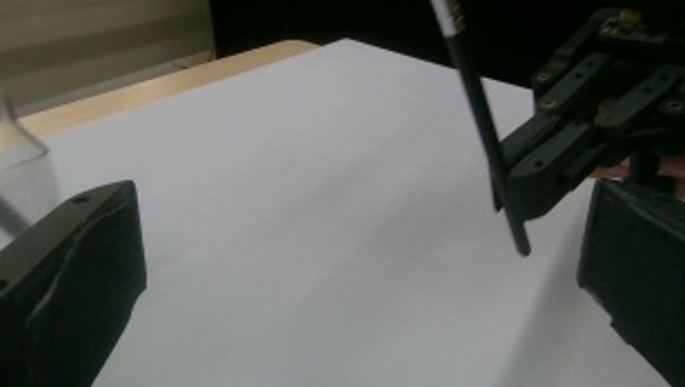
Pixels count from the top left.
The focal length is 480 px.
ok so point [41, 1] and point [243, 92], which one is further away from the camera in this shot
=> Point [41, 1] sits farther back.
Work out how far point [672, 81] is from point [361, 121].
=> They're about 286 millimeters apart.
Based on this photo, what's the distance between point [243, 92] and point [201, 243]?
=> I'd say 239 millimeters.
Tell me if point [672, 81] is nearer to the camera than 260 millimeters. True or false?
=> True.
